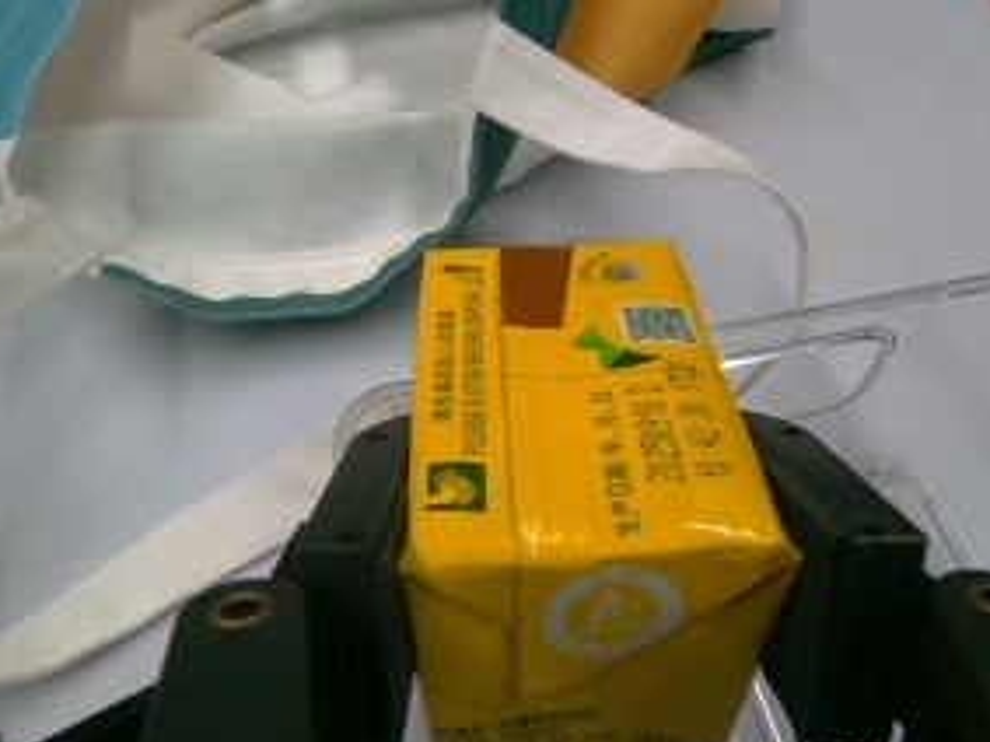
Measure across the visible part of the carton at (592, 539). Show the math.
Actual size ≈ 3.5 cm
Opposite edges: (406, 543), (784, 536)
Size in pixels = √((784 − 406)² + (543 − 536)²) = 378 px
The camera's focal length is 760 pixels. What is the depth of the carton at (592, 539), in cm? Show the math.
Distance = focal length × actual size / size in pixels = 760 × 3.5 / 378 = 7.0 cm
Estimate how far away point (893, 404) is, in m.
0.239
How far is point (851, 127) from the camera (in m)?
0.317
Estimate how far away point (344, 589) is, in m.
0.070
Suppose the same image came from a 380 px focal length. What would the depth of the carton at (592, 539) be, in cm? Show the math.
Distance = focal length × actual size / size in pixels = 380 × 3.5 / 378 = 3.5 cm
